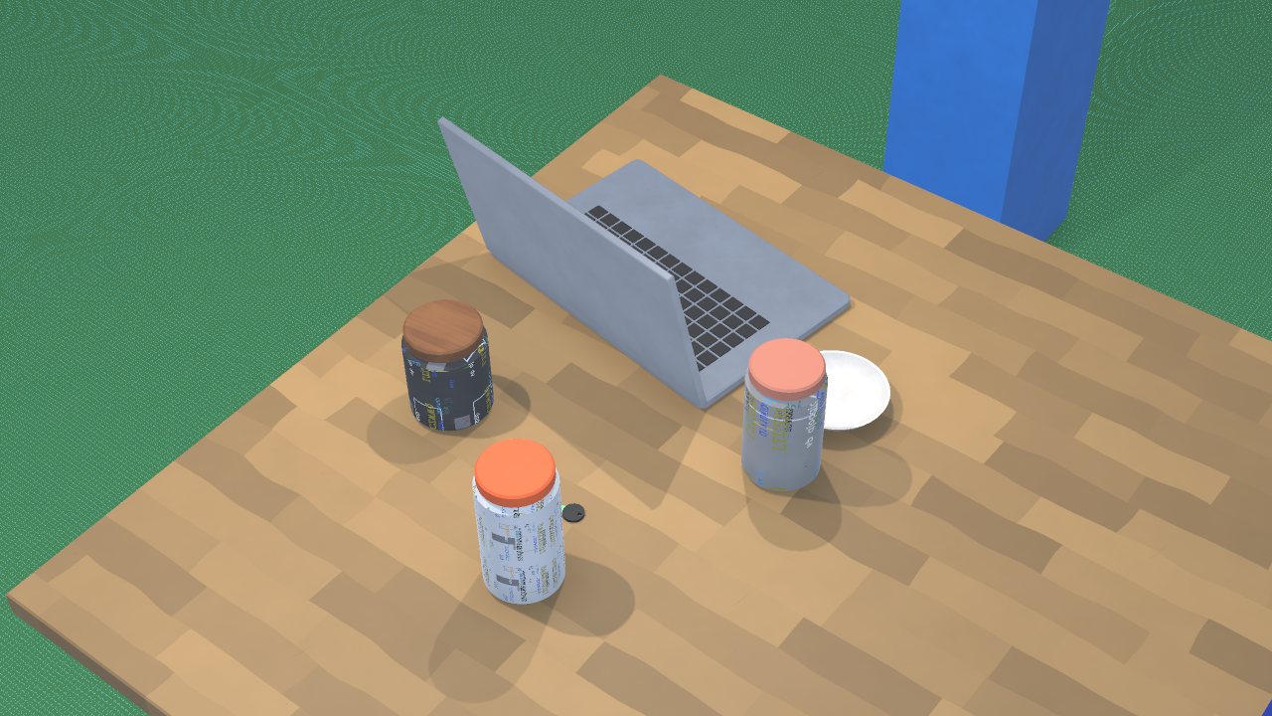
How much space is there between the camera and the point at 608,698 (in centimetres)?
153.2

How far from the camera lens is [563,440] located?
1.748m

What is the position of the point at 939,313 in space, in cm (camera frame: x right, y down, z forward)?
(31.9, -4.6, 186.9)

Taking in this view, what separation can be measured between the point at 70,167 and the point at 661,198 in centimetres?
183.5

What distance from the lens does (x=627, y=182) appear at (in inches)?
79.17

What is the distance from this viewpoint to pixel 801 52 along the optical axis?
3.672 meters

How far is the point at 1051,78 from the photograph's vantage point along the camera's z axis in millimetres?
2879

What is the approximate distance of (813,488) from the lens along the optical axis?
1.699m

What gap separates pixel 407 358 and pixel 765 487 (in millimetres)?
363

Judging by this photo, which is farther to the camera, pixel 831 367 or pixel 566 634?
pixel 831 367

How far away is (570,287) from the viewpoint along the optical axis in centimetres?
181.6

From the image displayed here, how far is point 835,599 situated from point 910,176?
156.3cm

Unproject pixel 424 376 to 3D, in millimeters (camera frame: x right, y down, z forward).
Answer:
(-202, 18, 1702)

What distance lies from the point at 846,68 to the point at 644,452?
205.9 centimetres

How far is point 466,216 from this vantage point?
3.313 metres

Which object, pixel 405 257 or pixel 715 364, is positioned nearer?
pixel 715 364

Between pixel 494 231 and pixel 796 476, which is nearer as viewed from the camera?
pixel 796 476
